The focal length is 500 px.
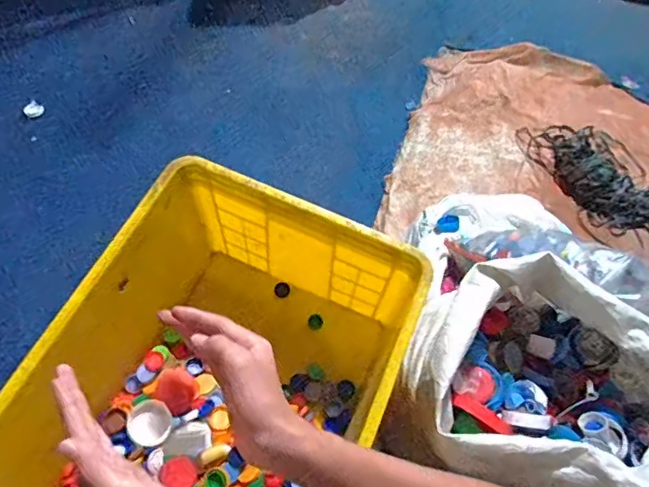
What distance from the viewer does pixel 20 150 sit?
2.07m

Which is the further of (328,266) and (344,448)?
(328,266)

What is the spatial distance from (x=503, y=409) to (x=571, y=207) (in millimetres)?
1494

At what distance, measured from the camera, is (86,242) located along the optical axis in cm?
208.2

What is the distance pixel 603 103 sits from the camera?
2175mm

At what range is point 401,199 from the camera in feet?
6.38

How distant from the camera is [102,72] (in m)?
2.33

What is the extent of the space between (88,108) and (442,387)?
2.16 m

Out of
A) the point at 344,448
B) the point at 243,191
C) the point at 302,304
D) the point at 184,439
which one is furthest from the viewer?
the point at 302,304

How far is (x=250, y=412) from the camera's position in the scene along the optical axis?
1.298 feet

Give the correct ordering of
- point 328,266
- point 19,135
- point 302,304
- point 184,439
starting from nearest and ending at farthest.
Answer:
point 184,439 → point 328,266 → point 302,304 → point 19,135

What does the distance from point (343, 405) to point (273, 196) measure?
0.40 metres

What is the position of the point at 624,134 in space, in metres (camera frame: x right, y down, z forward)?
(1.287, -0.468, 2.112)

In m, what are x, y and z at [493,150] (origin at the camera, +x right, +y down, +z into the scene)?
(0.715, -0.391, 2.095)

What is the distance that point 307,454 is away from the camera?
15.70 inches

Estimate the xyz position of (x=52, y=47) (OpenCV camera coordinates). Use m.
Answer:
(-1.262, -0.910, 2.341)

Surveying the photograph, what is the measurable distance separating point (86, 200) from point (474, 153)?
1645 millimetres

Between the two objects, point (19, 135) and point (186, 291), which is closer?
point (186, 291)

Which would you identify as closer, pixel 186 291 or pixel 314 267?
pixel 314 267

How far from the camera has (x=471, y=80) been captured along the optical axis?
2.46m

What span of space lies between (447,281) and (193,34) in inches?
78.79

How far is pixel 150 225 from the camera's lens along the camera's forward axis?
3.078 feet

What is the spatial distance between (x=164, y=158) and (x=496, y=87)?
5.105ft
